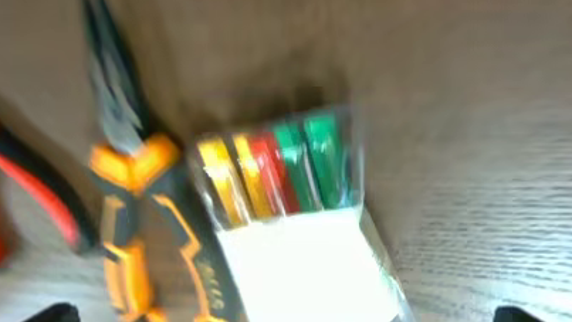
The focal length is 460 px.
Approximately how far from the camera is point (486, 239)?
0.631 ft

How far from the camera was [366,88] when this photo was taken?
0.586 ft

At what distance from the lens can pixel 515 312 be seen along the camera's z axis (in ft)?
0.285

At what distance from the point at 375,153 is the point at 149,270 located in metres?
0.130

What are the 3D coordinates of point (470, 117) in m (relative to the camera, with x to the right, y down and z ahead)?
(0.070, -0.017, 0.175)

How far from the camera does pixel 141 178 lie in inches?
7.50

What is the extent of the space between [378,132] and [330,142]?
0.091 feet

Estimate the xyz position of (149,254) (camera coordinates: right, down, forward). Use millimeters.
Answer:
(-68, 47, 231)

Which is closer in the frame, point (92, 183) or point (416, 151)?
point (416, 151)

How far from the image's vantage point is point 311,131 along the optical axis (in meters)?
0.169

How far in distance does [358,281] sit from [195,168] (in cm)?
8.4

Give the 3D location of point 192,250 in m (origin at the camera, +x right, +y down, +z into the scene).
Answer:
(-0.041, 0.039, 0.200)

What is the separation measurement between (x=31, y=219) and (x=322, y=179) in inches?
6.43

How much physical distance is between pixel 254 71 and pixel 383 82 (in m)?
0.051

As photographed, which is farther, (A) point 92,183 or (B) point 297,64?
(A) point 92,183

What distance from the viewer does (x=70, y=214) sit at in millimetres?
218

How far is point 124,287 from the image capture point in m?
0.216

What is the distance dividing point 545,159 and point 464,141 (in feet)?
0.100

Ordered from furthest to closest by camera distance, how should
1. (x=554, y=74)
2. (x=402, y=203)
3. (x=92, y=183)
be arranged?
1. (x=92, y=183)
2. (x=402, y=203)
3. (x=554, y=74)

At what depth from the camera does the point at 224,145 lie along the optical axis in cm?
18.4

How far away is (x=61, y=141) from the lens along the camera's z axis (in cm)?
21.5

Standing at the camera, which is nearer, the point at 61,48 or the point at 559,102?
the point at 559,102

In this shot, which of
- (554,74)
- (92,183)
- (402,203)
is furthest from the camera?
(92,183)
